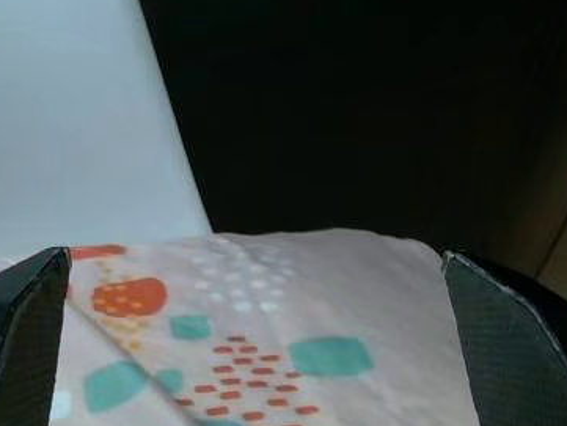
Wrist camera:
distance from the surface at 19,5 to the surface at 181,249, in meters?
0.161 m
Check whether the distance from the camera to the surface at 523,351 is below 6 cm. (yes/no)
no
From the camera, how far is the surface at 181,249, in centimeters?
34.0 cm
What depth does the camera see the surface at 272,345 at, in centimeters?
27.7 cm
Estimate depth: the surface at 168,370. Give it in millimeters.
250 mm
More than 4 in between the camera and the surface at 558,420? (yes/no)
no
